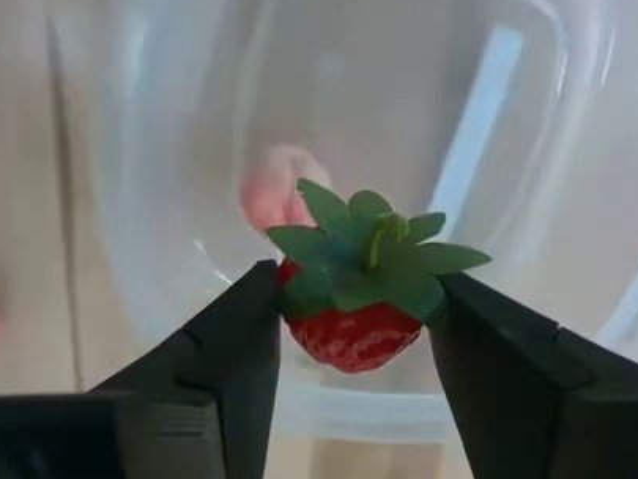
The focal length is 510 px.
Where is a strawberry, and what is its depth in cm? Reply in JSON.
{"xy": [359, 268], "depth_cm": 10.1}
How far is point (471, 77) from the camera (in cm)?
17.4
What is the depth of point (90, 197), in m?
0.162
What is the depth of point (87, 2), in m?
0.145
